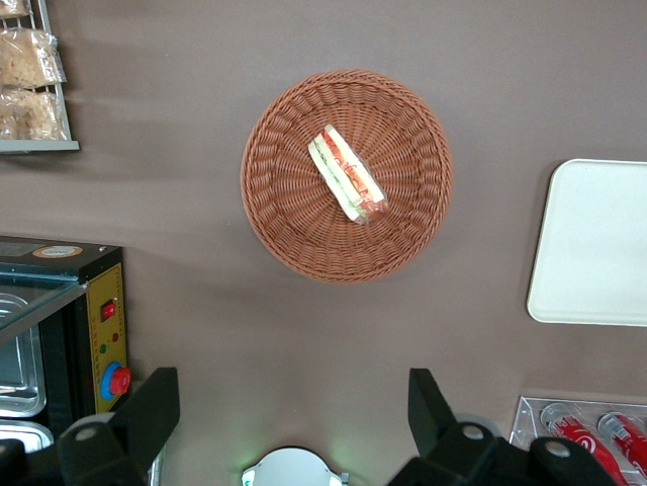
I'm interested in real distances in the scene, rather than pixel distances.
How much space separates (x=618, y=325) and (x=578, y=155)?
30.1 centimetres

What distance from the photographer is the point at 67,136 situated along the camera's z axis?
562 mm

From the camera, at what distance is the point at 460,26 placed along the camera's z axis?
0.54m

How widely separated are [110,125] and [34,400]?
41.6 cm

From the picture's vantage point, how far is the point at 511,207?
0.60m

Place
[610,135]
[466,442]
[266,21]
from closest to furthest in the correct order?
[466,442]
[266,21]
[610,135]

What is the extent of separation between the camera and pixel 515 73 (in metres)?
0.55

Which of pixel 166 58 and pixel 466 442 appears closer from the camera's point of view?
pixel 466 442

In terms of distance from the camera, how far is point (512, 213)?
0.61 metres

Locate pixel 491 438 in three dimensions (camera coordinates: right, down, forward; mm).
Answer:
(43, 49, 101)

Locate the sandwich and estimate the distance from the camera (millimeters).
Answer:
(347, 174), 496 millimeters

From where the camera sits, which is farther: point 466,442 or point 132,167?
point 132,167

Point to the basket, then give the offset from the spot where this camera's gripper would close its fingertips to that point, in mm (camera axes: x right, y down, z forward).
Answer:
(288,228), offset (-45, -83, 435)

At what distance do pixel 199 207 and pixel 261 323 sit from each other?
217mm

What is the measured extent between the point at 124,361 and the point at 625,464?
2.766ft

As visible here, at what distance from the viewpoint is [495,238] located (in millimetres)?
618

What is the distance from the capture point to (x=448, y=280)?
638 millimetres

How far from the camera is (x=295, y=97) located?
51.7 centimetres

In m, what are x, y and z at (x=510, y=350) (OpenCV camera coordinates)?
(0.316, 0.176, 0.671)
